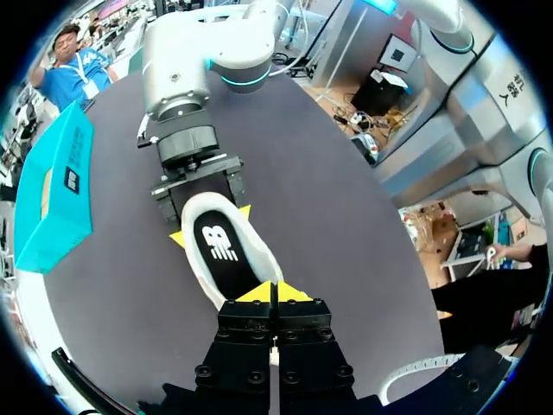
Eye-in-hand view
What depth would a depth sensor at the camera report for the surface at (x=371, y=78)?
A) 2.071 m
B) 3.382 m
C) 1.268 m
C)
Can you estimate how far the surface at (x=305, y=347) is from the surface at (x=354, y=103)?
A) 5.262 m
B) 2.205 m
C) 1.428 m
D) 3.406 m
B)
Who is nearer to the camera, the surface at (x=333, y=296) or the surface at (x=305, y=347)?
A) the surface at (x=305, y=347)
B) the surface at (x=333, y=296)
A)
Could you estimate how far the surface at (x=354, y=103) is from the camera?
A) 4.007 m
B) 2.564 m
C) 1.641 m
C)
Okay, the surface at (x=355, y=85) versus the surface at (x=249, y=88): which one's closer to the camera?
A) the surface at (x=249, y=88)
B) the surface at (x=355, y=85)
A)
